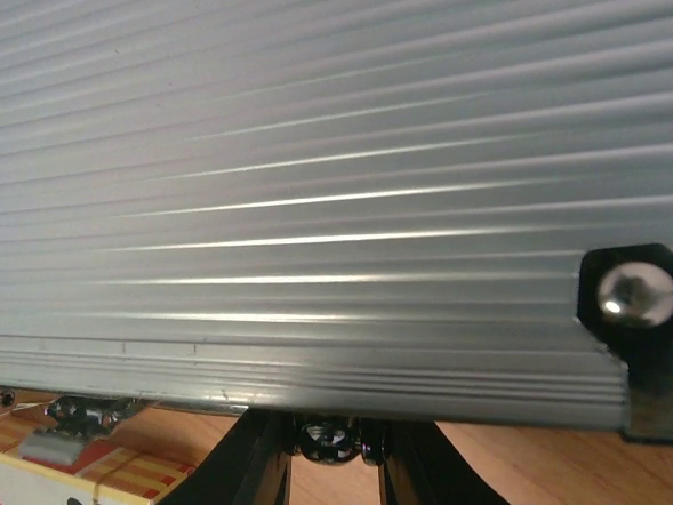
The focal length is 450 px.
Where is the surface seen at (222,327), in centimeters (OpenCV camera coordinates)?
(-1.6, 1.0, 6.2)

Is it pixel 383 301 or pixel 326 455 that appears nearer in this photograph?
pixel 383 301

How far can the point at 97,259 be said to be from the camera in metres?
0.069

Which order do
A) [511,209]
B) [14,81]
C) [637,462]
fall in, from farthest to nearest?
[637,462], [14,81], [511,209]

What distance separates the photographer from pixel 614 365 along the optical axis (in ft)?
0.156

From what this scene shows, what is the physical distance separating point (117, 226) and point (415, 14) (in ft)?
0.170

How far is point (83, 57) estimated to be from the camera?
0.070 meters

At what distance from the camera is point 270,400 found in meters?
0.062

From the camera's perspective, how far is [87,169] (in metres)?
0.069

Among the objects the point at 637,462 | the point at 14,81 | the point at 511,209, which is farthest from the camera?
the point at 637,462

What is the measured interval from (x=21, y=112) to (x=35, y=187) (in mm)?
13

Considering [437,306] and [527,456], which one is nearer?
[437,306]

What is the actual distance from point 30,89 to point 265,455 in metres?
0.071

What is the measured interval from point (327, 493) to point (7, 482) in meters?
0.111

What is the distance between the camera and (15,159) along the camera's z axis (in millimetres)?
74

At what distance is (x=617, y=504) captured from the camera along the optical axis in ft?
0.350

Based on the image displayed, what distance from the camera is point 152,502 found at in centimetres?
12.9

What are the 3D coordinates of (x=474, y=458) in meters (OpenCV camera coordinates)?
(0.036, 0.054, 0.117)

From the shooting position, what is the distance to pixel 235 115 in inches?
2.43

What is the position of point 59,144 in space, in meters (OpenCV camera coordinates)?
(-0.045, -0.017, 0.071)

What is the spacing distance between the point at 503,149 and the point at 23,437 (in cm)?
18.9

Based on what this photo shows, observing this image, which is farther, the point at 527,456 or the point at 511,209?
the point at 527,456
